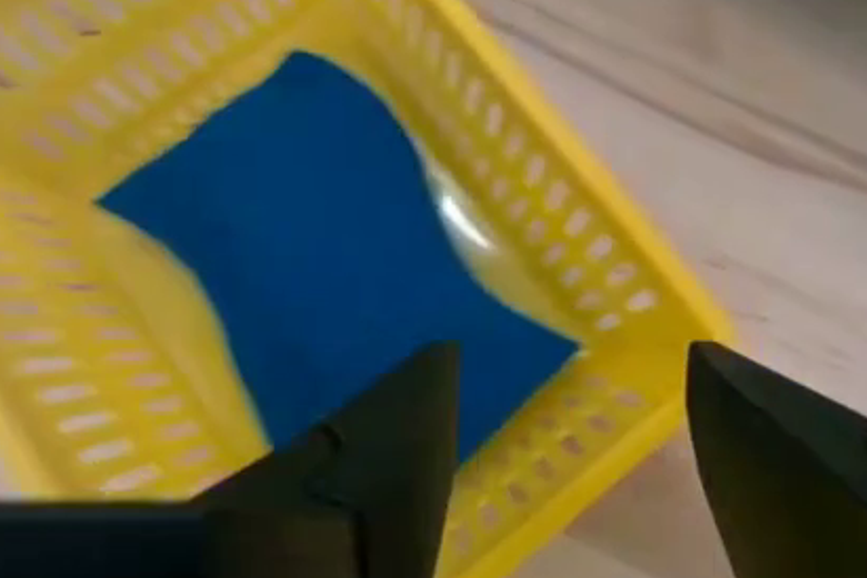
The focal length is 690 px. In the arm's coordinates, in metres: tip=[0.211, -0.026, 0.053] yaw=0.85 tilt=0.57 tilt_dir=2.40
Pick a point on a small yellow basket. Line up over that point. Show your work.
Small yellow basket: at (553, 279)
Where the gripper would land: (551, 376)
Error right in the image ≈ 0.001 m
Error up in the image ≈ 0.023 m
Image right, in the arm's axes = (cos(yaw), sin(yaw)) = (cos(0.85), sin(0.85)) = (0.660, 0.751)
Image up, in the arm's axes = (-sin(yaw), cos(yaw)) = (-0.751, 0.660)
Move = error right * image right + error up * image up = 0.001 * (0.660, 0.751) + 0.023 * (-0.751, 0.660) = (-0.017, 0.016) m
Target = tip + move = (0.211, -0.026) + (-0.017, 0.016) = (0.194, -0.010) m
Distance to move = sqrt((-0.017)^2 + 0.016^2) = 0.023 m
Lined up already (within 0.02 m)? 0.023 >= 0.02, so no
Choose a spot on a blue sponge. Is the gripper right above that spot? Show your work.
Blue sponge: at (311, 268)
Where the gripper would land: (551, 376)
Error right in the image ≈ -0.060 m
Error up in the image ≈ 0.026 m
Image right, in the arm's axes = (cos(yaw), sin(yaw)) = (cos(0.85), sin(0.85)) = (0.660, 0.751)
Image up, in the arm's axes = (-sin(yaw), cos(yaw)) = (-0.751, 0.660)
Move = error right * image right + error up * image up = -0.060 * (0.660, 0.751) + 0.026 * (-0.751, 0.660) = (-0.059, -0.028) m
Target = tip + move = (0.211, -0.026) + (-0.059, -0.028) = (0.152, -0.054) m
Distance to move = sqrt((-0.059)^2 + (-0.028)^2) = 0.065 m
Lined up (within 0.02 m)? 0.065 >= 0.02, so no
